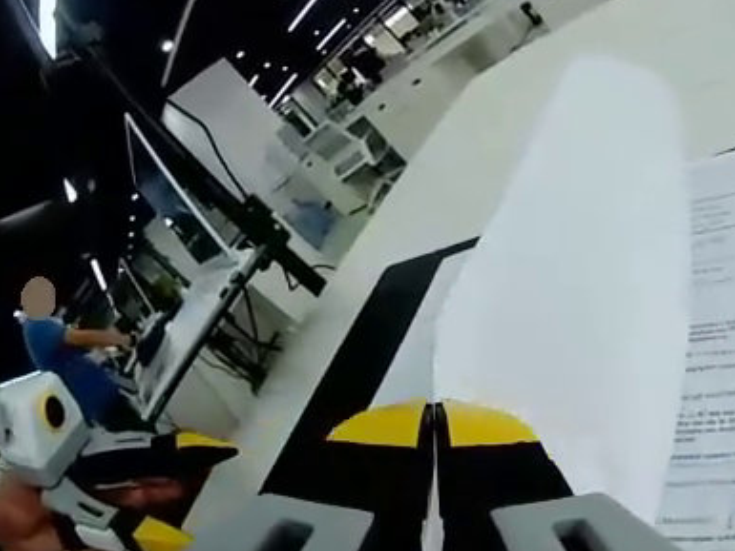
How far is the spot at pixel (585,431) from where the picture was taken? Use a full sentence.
The distance between the lens and the spot at pixel (585,431) is 148 millimeters.
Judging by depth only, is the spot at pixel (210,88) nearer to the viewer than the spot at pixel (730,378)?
Nope.
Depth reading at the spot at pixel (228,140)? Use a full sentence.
The camera is separated from the spot at pixel (228,140) by 4197 millimeters.
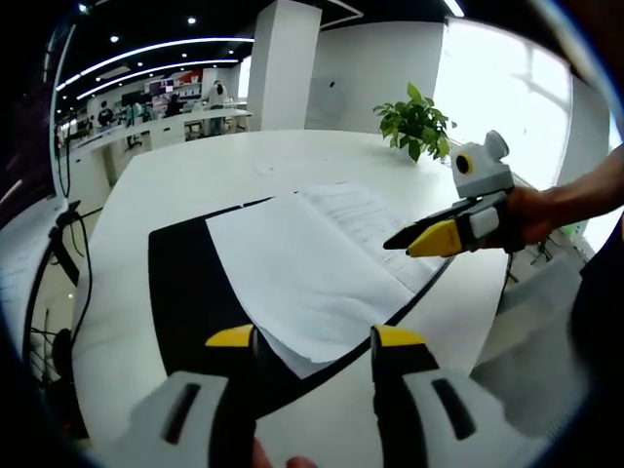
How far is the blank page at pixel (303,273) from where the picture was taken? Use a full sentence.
The distance between the lens and the blank page at pixel (303,273) is 257 millimeters.
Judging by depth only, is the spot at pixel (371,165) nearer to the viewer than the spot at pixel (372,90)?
Yep.
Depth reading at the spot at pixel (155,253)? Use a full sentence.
The camera is separated from the spot at pixel (155,253) by 246 millimeters.
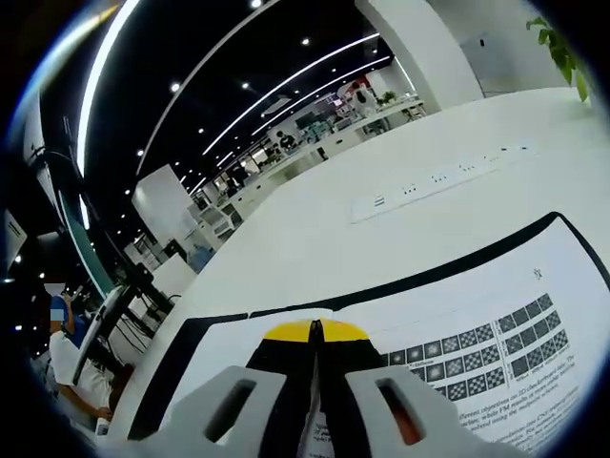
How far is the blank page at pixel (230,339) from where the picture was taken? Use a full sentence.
The distance between the lens and the blank page at pixel (230,339) is 181 millimeters.
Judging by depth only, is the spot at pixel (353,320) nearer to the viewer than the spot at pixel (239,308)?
Yep.
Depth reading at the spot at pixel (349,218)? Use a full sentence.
The camera is separated from the spot at pixel (349,218) by 270 millimeters.
